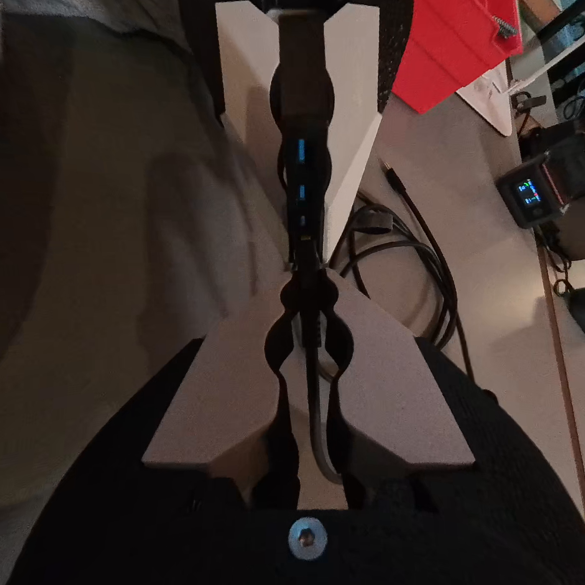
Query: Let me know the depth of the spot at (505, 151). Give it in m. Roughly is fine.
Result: 0.47 m
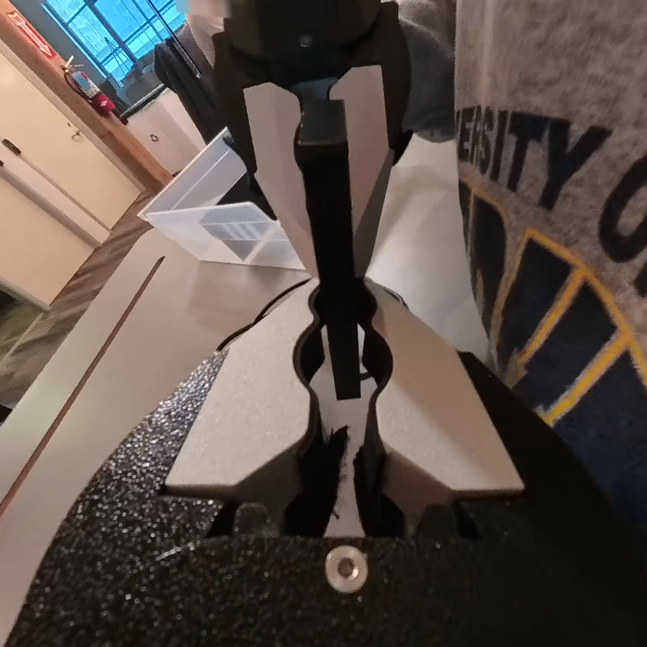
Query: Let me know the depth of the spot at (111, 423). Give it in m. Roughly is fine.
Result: 0.41 m
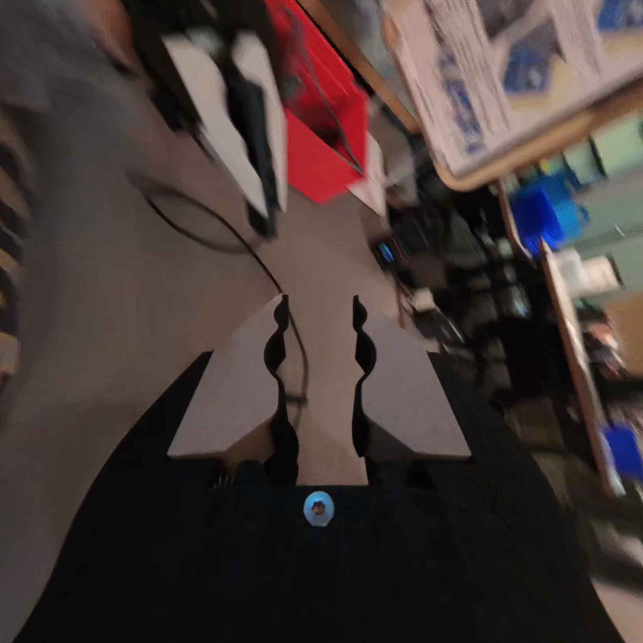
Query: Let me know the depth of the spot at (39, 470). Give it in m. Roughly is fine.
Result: 0.20 m
